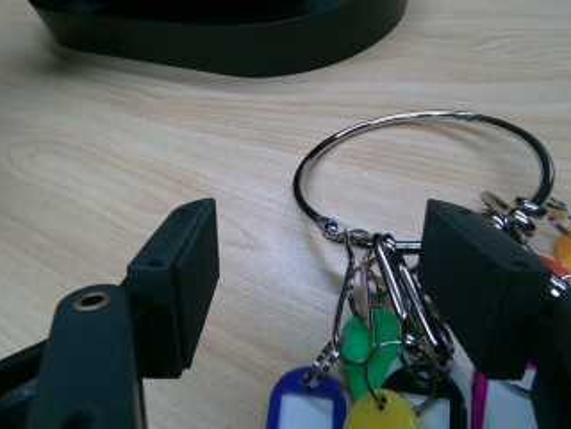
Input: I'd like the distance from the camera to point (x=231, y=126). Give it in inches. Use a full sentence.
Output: In this image, the depth of point (x=231, y=126) is roughly 7.7 inches.
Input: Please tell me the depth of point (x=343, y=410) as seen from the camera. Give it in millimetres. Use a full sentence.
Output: Seen from the camera, point (x=343, y=410) lies at a depth of 105 millimetres.
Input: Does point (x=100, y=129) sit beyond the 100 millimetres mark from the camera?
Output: Yes
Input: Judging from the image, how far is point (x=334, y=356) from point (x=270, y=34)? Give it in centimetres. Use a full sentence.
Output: distance from point (x=334, y=356) to point (x=270, y=34) is roughly 16.0 centimetres
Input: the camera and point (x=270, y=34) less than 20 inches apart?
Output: Yes
